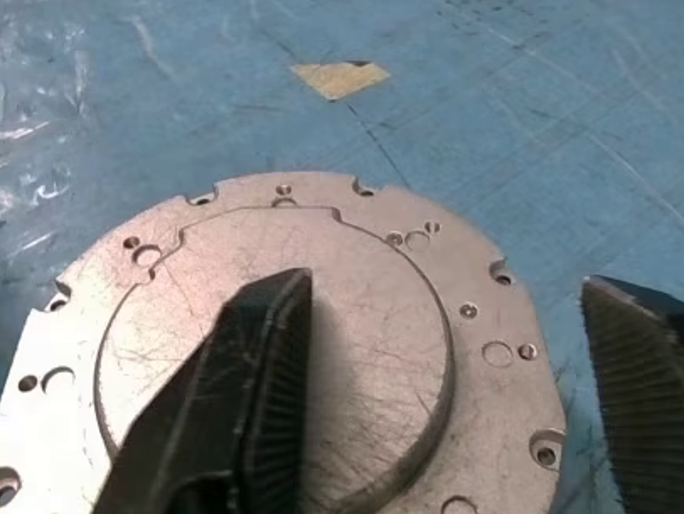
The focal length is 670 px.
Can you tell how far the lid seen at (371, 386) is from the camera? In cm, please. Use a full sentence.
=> The distance from the camera to the lid seen at (371, 386) is 9.9 cm.
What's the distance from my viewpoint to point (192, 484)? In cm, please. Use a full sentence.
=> In this image, the depth of point (192, 484) is roughly 6.3 cm.
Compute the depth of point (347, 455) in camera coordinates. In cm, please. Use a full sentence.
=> The camera depth at point (347, 455) is 9.2 cm.
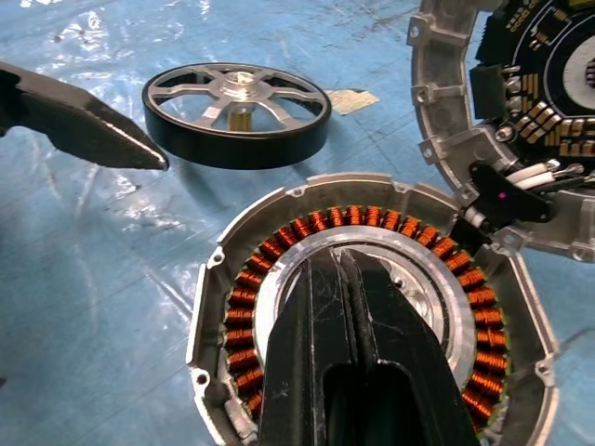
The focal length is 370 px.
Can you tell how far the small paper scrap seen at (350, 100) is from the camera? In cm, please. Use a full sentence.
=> The distance from the camera to the small paper scrap seen at (350, 100) is 20.1 cm.
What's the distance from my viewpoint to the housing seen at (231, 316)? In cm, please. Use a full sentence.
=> In this image, the depth of the housing seen at (231, 316) is roughly 10.8 cm.
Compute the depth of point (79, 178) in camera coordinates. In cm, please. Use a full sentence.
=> The camera depth at point (79, 178) is 17.8 cm.
